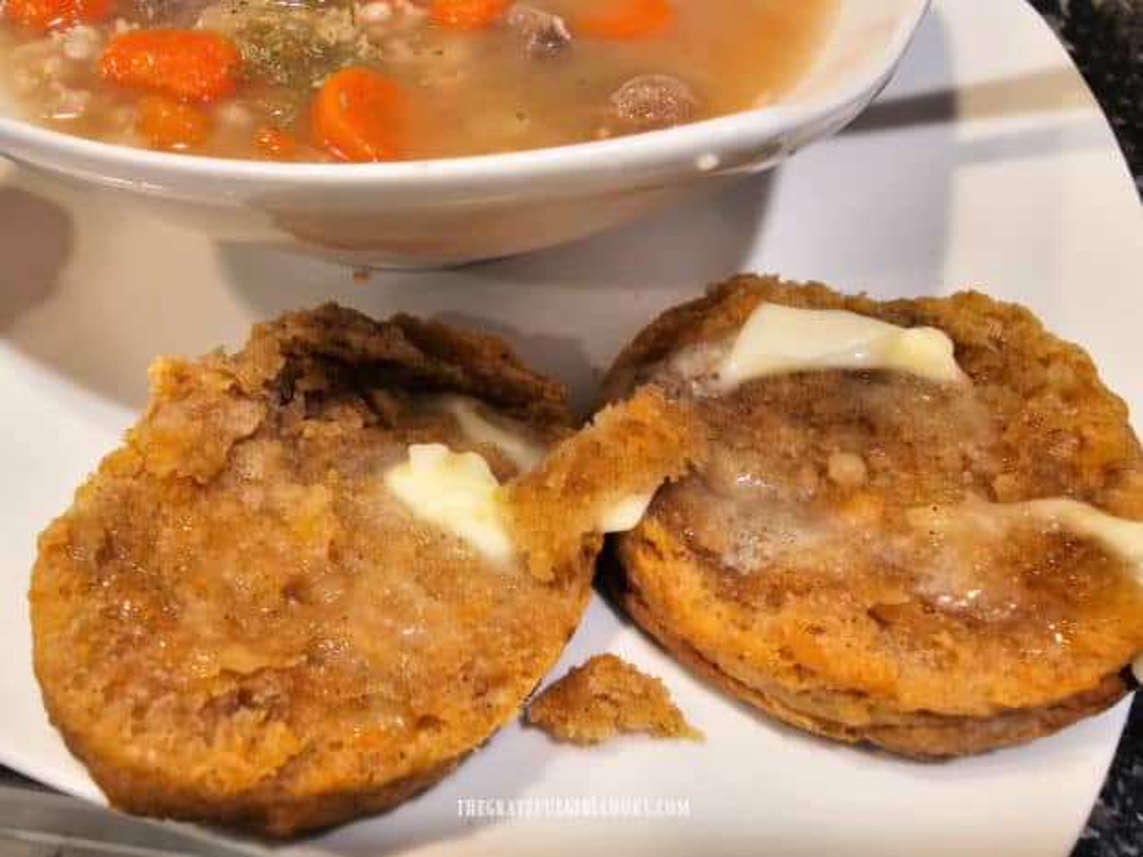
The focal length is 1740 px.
How wide is the sweet potato biscuit at x=301, y=577 where the fingers would close on it?
A) 2.6in
B) 1.3in
A)
how far apart the sliced carrot at x=172, y=63 and the melted butter at x=834, y=345
A) 4.4in
B) 2.9in
A)
For my depth test, please say which of the sliced carrot at x=172, y=63 and the sweet potato biscuit at x=301, y=577 is the farther object.
A) the sweet potato biscuit
B) the sliced carrot
B)
